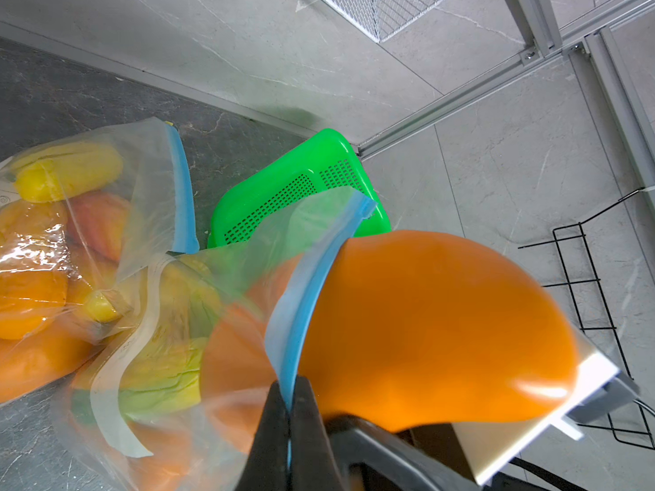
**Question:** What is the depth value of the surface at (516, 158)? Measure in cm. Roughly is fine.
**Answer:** 66 cm

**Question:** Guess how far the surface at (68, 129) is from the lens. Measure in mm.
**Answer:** 323 mm

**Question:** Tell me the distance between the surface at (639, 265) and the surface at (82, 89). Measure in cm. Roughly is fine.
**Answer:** 88 cm

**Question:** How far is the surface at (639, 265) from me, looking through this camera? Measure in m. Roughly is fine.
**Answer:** 0.56 m

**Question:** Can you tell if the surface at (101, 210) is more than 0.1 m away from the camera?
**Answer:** yes

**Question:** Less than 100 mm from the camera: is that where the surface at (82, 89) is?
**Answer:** no

